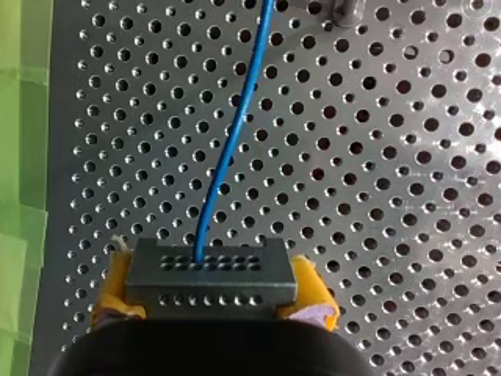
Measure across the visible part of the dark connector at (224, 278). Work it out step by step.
Physical size ~ 4.0 cm
Endpoints: (127, 278), (295, 278)
Apparent size = 295 - 127 = 168 px
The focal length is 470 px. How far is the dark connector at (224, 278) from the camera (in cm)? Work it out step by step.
Distance from the camera = focal length * physical size / apparent size = 470 * 4.0 / 168 = 11.2 cm
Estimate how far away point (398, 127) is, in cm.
29.2
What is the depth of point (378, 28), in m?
0.28
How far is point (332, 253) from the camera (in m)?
0.32
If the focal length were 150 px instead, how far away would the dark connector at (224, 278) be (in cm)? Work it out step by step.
Distance from the camera = focal length * physical size / apparent size = 150 * 4.0 / 168 = 3.6 cm
